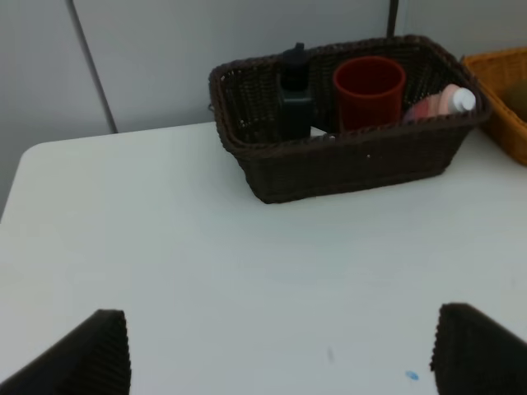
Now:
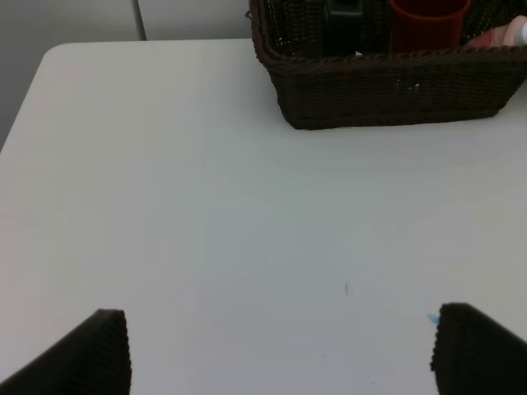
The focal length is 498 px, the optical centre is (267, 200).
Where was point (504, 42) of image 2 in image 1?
[439, 111]
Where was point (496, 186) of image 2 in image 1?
[452, 238]
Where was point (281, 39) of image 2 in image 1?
[242, 122]
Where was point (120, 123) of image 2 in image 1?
[100, 216]
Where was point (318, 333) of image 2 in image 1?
out of view
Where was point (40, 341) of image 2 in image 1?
out of view
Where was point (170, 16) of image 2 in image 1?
[137, 110]
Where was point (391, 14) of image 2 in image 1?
[338, 94]
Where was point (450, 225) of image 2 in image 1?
[416, 279]
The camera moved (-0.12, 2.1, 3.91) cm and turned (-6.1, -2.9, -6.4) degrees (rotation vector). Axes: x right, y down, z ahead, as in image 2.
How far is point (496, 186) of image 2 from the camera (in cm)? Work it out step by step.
Same point in image 1: (452, 238)
Lens distortion: small
With the camera's turn undone = (452, 238) rotated by (6.1, 2.9, 6.4) degrees = (478, 207)
Disparity in y = 207 − 186 = 21 px
Pixels from centre = 207 − 200 = 7 px
Depth = (focal length × move down − pixels from centre × move ahead) / disparity = (498 × 2.1 − 7 × 3.91) / 21 = (1045.8 − 27.37) / 21 = 1018.43 / 21 = 48.5 cm
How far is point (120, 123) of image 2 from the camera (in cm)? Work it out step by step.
Same point in image 1: (100, 216)
Lens distortion: small
With the camera's turn undone = (100, 216) rotated by (6.1, 2.9, 6.4) degrees = (129, 146)
Disparity in y = 146 − 123 = 23 px
Pixels from centre = 146 − 200 = -54 px
Depth = (focal length × move down − pixels from centre × move ahead) / disparity = (498 × 2.1 − (-54) × 3.91) / 23 = (1045.8 − (-211.14)) / 23 = 1256.94 / 23 = 54.6 cm
